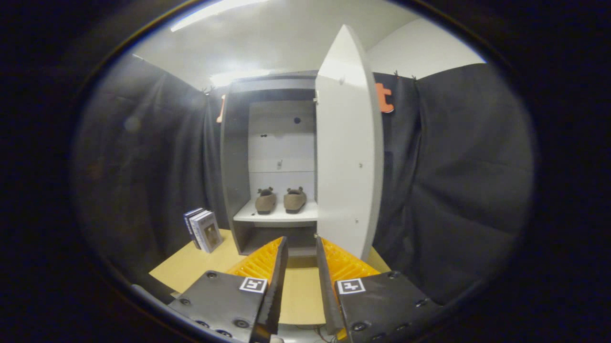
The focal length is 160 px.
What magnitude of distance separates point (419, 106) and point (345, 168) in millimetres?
972

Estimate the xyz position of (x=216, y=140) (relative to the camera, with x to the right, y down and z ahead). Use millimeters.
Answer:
(-645, -302, 935)

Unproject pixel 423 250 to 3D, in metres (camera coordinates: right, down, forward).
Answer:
(0.775, 0.568, 0.726)

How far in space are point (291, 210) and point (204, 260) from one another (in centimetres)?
61.1

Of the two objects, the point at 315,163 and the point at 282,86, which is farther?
the point at 315,163

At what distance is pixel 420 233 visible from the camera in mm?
789

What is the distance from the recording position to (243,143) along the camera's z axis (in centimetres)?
70.8

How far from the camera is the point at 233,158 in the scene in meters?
0.599

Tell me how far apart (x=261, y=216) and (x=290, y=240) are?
24.1 cm

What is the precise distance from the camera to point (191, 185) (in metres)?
0.901

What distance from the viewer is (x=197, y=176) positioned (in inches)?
36.86

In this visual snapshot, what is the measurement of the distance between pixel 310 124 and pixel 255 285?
831 mm

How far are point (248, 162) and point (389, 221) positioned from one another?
3.422 ft

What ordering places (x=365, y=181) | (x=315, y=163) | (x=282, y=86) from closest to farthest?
(x=365, y=181)
(x=282, y=86)
(x=315, y=163)

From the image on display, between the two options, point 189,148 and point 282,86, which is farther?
point 189,148

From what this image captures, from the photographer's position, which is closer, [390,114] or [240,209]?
[240,209]

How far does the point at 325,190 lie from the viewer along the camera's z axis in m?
0.450

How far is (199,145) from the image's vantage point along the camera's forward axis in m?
0.927

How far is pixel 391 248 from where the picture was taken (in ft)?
3.305

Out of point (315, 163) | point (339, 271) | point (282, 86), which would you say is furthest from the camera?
point (315, 163)

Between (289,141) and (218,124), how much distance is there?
23.63 inches

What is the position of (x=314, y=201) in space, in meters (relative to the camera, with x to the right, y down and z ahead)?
(0.027, 0.136, 0.760)

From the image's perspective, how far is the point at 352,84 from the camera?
223 mm
